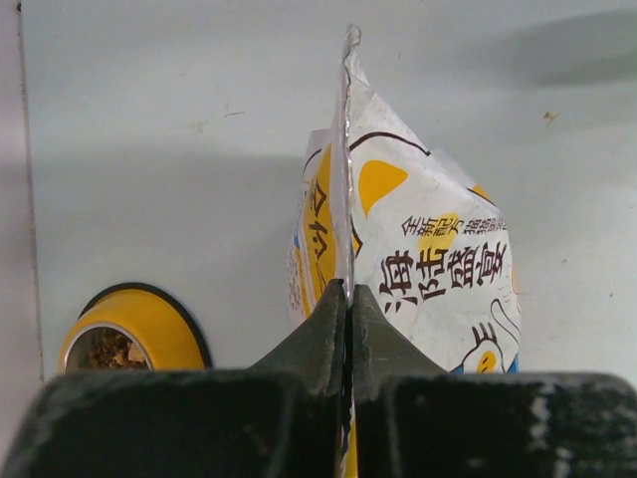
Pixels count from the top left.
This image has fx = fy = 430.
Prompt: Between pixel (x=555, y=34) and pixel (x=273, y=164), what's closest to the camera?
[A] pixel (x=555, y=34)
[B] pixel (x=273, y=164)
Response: [A] pixel (x=555, y=34)

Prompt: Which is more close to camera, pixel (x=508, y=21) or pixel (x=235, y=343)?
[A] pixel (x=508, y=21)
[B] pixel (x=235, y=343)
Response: [A] pixel (x=508, y=21)

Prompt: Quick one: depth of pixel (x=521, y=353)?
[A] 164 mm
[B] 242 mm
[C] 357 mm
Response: [C] 357 mm

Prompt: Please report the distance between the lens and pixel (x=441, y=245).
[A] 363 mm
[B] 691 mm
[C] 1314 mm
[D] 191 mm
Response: [D] 191 mm

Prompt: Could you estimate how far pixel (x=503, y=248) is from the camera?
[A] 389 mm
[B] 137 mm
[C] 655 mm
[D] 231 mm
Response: [D] 231 mm

